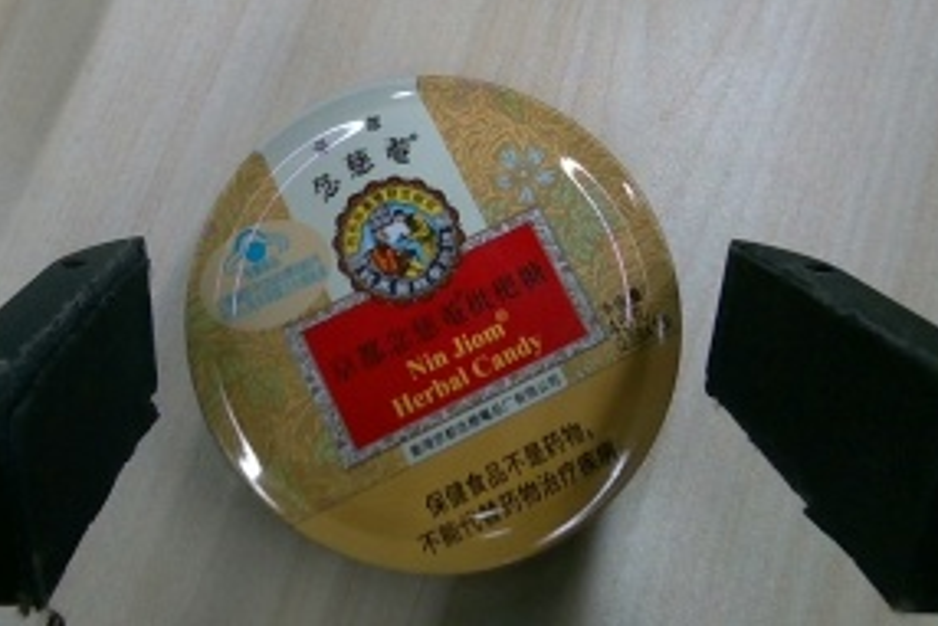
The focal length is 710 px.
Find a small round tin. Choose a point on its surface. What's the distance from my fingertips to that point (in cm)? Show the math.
Where the fingertips would meet: pixel (431, 280), depth ≈ 11.4 cm
Small round tin: pixel (434, 290), depth ≈ 10.1 cm
Forward = object depth - fingertip depth = 10.1 - 11.4 = -1.3 cm
Right of the fingertips ≈ -0.1 cm
Down from the fingertips ≈ 0.1 cm
Straight-line distance = √(forward² + right² + down²) = √((-1.3)² + (-0.1)² + 0.1²) = 1.3 cm
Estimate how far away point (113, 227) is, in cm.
12.6
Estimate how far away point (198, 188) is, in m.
0.127
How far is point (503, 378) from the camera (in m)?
0.099
